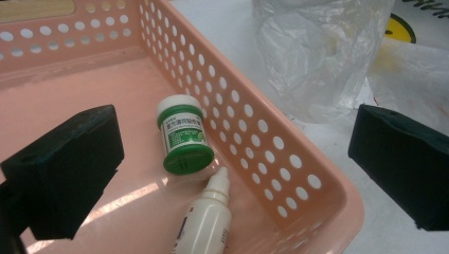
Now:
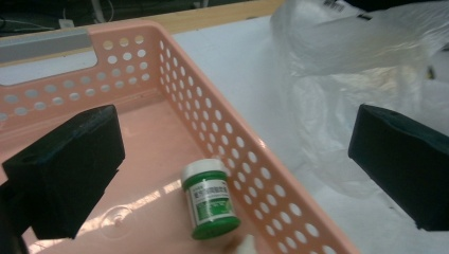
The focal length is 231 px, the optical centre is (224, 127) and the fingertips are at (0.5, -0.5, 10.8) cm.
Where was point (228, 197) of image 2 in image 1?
[201, 130]
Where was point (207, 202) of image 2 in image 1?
[178, 131]
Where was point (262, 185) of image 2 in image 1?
[241, 122]
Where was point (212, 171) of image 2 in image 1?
[185, 105]
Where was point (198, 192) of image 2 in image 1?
[171, 123]
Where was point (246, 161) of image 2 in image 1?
[227, 100]
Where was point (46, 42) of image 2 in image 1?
out of view
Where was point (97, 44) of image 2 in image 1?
out of view
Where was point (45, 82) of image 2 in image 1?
[19, 24]
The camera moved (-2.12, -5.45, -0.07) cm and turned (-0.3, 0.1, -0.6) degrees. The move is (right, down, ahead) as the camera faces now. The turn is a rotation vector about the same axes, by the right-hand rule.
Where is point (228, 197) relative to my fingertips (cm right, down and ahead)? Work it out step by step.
Same point in image 1: (201, 130)
Lens distortion: small
Without the rotation = (201, 130) rotated by (0.3, -0.1, 0.6) degrees = (201, 129)
Disparity in y = 129 - 197 = -68 px
Pixels from centre = 129 - 127 = 2 px
Depth = (focal length * move down - pixels from centre * move ahead) / disparity = (231 * (-5.45) - 2 * (-0.07)) / (-68) = (-1258.95 - (-0.14)) / (-68) = -1258.81 / (-68) = 18.5 cm
Right of the camera = (x - centre x) * depth / focal length = (228 - 224) * 18.5 / 231 = 0.3 cm
Down from the camera = (y - centre y) * depth / focal length = (197 - 127) * 18.5 / 231 = 5.6 cm
From the fingertips = (right, down, depth) - fingertips = (0.3, 5.6, 18.5) - (0.5, -0.5, 10.8) = (-0.2, 6.1, 7.7) cm
If I closed now, would that point be between the fingertips? no
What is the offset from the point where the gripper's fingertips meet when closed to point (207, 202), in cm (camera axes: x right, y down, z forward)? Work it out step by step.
Same point in image 1: (178, 131)
Lens distortion: small
Without the rotation = (178, 131) rotated by (0.3, -0.1, 0.6) degrees = (178, 129)
Disparity in y = 129 - 202 = -73 px
Pixels from centre = 129 - 127 = 2 px
Depth = (focal length * move down - pixels from centre * move ahead) / disparity = (231 * (-5.45) - 2 * (-0.07)) / (-73) = (-1258.95 - (-0.14)) / (-73) = -1258.81 / (-73) = 17.2 cm
Right of the camera = (x - centre x) * depth / focal length = (207 - 224) * 17.2 / 231 = -1.3 cm
Down from the camera = (y - centre y) * depth / focal length = (202 - 127) * 17.2 / 231 = 5.6 cm
From the fingertips = (right, down, depth) - fingertips = (-1.3, 5.6, 17.2) - (0.5, -0.5, 10.8) = (-1.8, 6.1, 6.4) cm
If I closed now, would that point be between the fingertips? no
